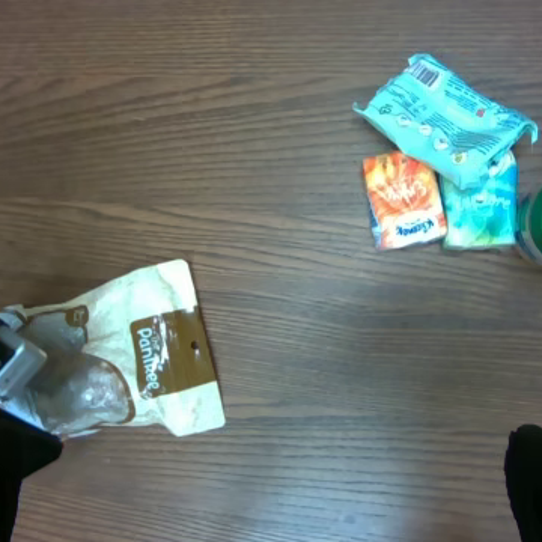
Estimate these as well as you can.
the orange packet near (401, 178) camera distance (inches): 15.0
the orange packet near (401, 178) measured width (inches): 2.0
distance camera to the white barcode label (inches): 14.8
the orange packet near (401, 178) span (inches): 2.9
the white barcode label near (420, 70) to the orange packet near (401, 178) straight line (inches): 3.3
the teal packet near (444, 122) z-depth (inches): 14.2
